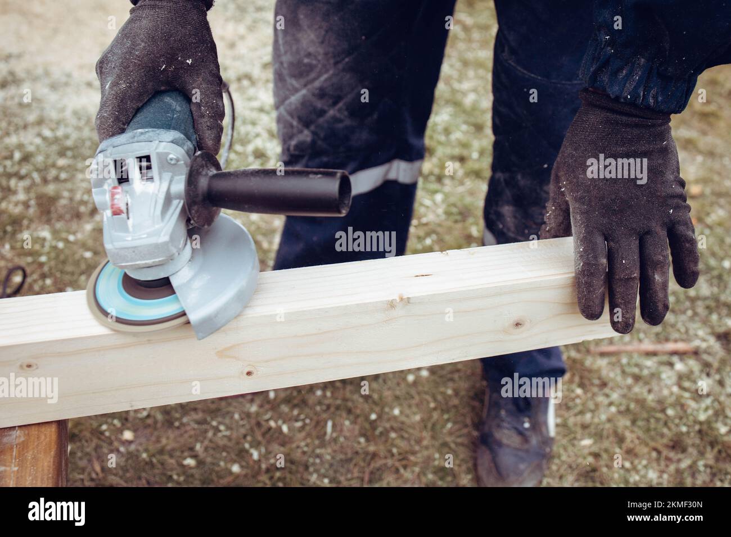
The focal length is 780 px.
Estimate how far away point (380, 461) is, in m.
1.059
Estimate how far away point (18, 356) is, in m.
0.655
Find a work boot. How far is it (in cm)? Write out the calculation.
Location: (514, 440)
Opposite edges: (506, 486), (520, 397)
Size in the image = sqrt((520 - 506)**2 + (486 - 397)**2) = 90 px
Actual size ~ 12.1 cm
Distance = focal length * actual size / size in the image = 780 * 12.1 / 90 = 104.9 cm
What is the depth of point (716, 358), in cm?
122.0
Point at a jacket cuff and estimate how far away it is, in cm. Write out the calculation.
Location: (635, 80)
Opposite edges: (585, 59), (687, 100)
Size in the image = sqrt((687 - 585)**2 + (100 - 59)**2) = 110 px
Actual size ~ 10.0 cm
Distance = focal length * actual size / size in the image = 780 * 10.0 / 110 = 70.9 cm
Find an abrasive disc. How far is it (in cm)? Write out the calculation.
Location: (132, 301)
Opposite edges: (86, 287), (187, 318)
Size in the image = sqrt((187 - 86)**2 + (318 - 287)**2) = 106 px
Actual size ~ 9.0 cm
Distance = focal length * actual size / size in the image = 780 * 9.0 / 106 = 66.2 cm
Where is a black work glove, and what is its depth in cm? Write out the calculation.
Location: (622, 211)
Opposite edges: (604, 95), (631, 330)
Size in the image = sqrt((631 - 604)**2 + (330 - 95)**2) = 237 px
Actual size ~ 22.3 cm
Distance = focal length * actual size / size in the image = 780 * 22.3 / 237 = 73.4 cm
